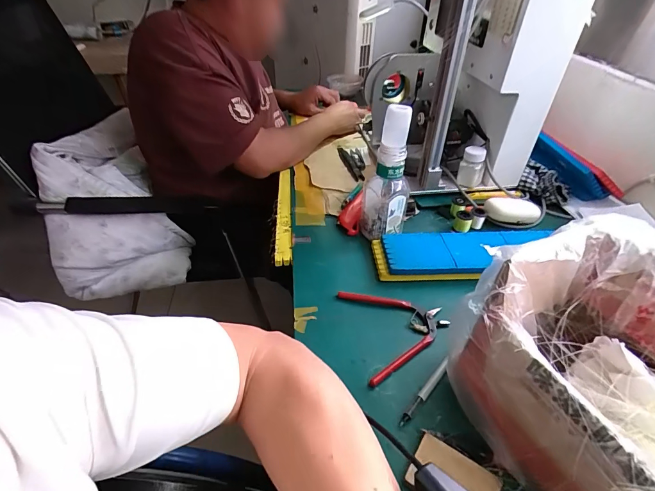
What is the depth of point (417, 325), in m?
0.446
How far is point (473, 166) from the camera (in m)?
0.656
